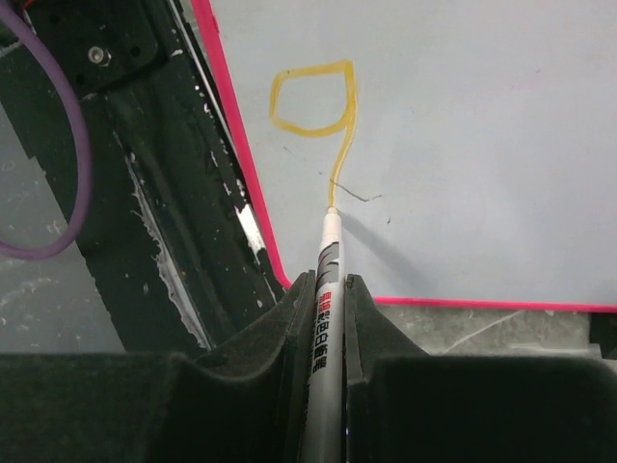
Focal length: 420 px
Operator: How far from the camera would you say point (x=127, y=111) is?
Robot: Approximately 276 mm
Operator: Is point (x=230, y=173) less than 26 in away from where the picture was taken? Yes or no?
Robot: Yes
